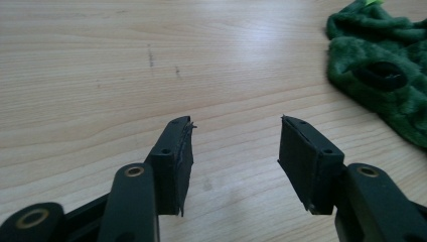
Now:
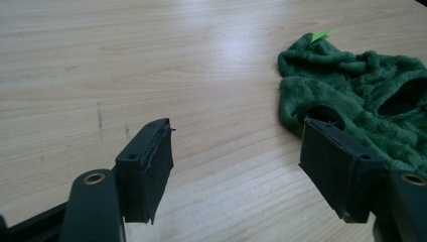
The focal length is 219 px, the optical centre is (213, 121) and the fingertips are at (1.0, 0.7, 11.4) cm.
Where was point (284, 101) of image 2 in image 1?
[335, 60]
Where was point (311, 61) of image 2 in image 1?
[364, 24]
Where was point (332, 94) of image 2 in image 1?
[388, 56]
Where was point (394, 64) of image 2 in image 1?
out of view
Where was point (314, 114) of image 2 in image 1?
[373, 69]
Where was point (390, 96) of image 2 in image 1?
out of view
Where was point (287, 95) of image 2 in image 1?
[338, 55]
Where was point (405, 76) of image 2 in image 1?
out of view
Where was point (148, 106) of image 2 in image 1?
[197, 52]
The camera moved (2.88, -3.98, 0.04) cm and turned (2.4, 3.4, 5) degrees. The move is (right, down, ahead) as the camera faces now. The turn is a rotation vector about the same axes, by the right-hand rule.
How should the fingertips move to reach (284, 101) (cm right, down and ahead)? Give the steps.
Same point in image 1: (335, 60)
Lens distortion: small
Without the rotation = (335, 60) rotated by (-2.4, -3.4, -5) degrees = (312, 62)
Shift in y = 62 − 101 = -39 px
Pixels from centre = 62 − 121 = -59 px
Depth = (focal length × move down − pixels from centre × move ahead) ÷ shift = (219 × (-3.98) − (-59) × 0.04) ÷ (-39) = (-871.62 − (-2.36)) ÷ (-39) = -869.26 ÷ (-39) = 22.3 cm
Right of the camera = (x − centre x) × depth ÷ focal length = (284 − 213) × 22.3 ÷ 219 = 7.2 cm
Down from the camera = (y − centre y) × depth ÷ focal length = (101 − 121) × 22.3 ÷ 219 = -2.0 cm
From the fingertips = (right, down, depth) − fingertips = (7.2, -2.0, 22.3) − (1.0, 0.7, 11.4) = (6.2, -2.7, 10.9) cm
If I closed now, would that point be between the fingertips? no
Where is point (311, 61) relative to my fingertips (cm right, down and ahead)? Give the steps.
Same point in image 1: (364, 24)
Lens distortion: small
Without the rotation = (364, 24) rotated by (-2.4, -3.4, -5) degrees = (335, 27)
Shift in y = 27 − 61 = -34 px
Pixels from centre = 27 − 121 = -94 px
Depth = (focal length × move down − pixels from centre × move ahead) ÷ shift = (219 × (-3.98) − (-94) × 0.04) ÷ (-34) = (-871.62 − (-3.76)) ÷ (-34) = -867.86 ÷ (-34) = 25.5 cm
Right of the camera = (x − centre x) × depth ÷ focal length = (311 − 213) × 25.5 ÷ 219 = 11.4 cm
Down from the camera = (y − centre y) × depth ÷ focal length = (61 − 121) × 25.5 ÷ 219 = -7.0 cm
From the fingertips = (right, down, depth) − fingertips = (11.4, -7.0, 25.5) − (1.0, 0.7, 11.4) = (10.4, -7.7, 14.1) cm
If I closed now, would that point be between the fingertips? no
